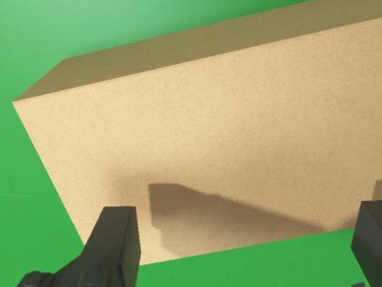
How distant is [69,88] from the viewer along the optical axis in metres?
0.128

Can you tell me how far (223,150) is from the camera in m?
0.136

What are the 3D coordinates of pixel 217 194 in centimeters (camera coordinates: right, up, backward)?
(1.1, -2.0, -14.6)

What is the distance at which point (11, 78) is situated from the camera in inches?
7.24

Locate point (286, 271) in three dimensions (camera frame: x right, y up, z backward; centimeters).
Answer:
(6.4, -8.6, -24.6)

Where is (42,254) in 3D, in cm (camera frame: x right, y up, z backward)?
(-9.6, -7.2, -24.2)

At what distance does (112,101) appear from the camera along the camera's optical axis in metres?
0.128

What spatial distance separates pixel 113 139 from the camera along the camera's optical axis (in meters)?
0.135

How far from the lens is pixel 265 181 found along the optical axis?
0.468 feet

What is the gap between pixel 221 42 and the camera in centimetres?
13.4

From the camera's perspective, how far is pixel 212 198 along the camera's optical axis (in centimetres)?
14.7

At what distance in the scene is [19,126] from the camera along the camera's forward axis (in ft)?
0.646
